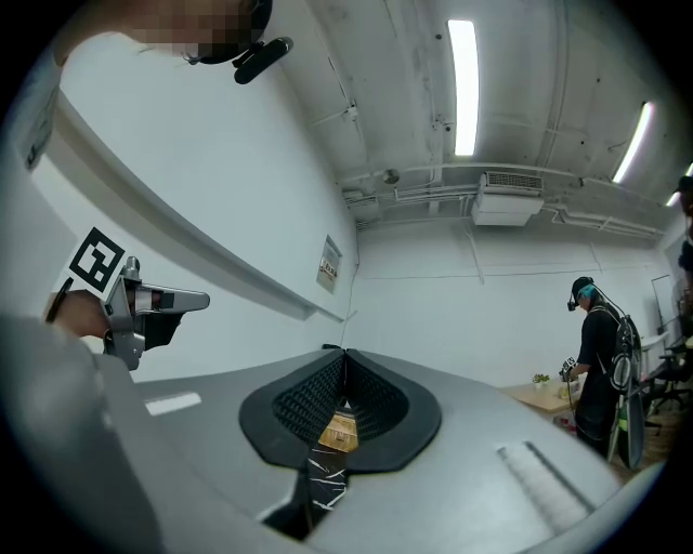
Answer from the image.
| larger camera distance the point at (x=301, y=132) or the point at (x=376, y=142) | The point at (x=376, y=142). |
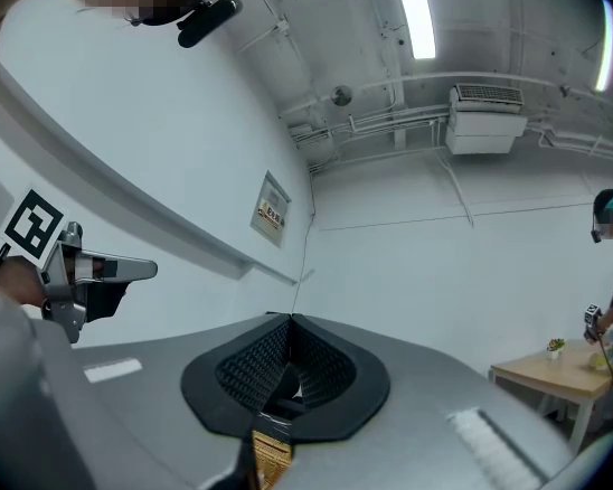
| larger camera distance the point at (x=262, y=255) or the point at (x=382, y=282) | The point at (x=382, y=282). |
